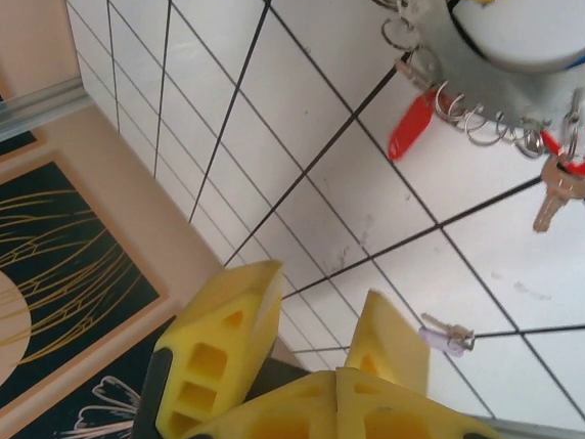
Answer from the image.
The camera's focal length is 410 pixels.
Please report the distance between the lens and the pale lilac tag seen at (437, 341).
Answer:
Around 14.9in
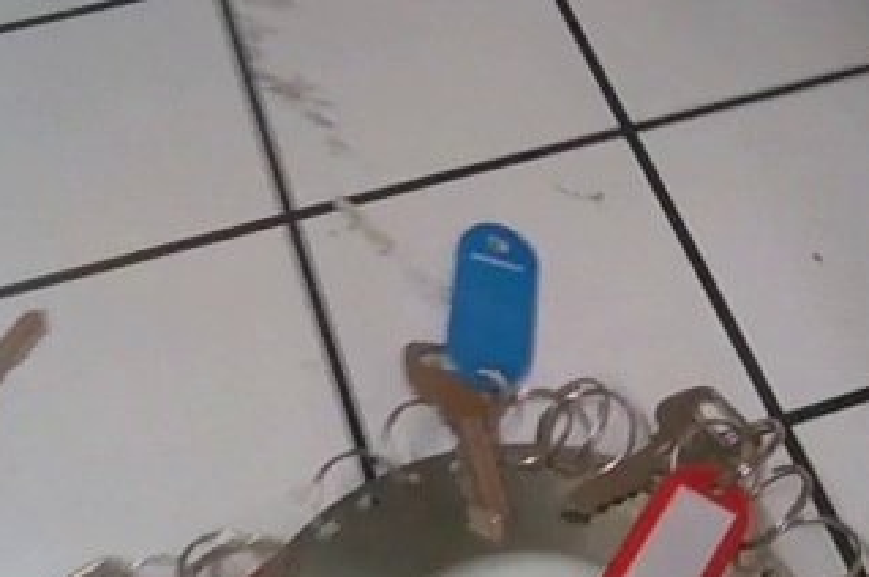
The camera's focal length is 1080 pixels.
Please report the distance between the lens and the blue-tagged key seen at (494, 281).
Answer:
Around 11.0in
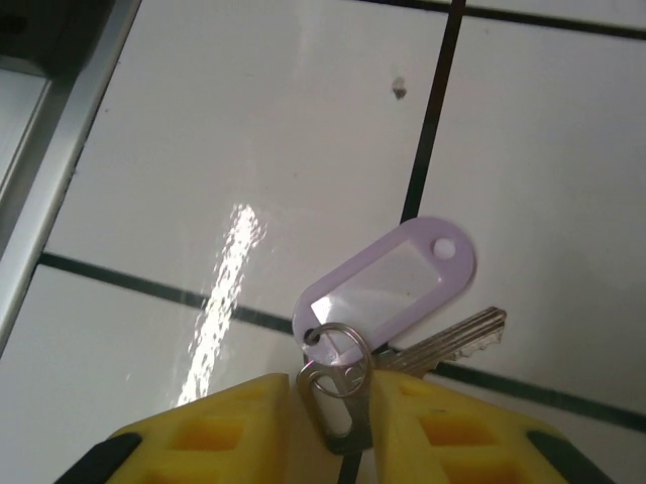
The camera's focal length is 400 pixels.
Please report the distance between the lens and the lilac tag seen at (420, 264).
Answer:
Around 4.0in
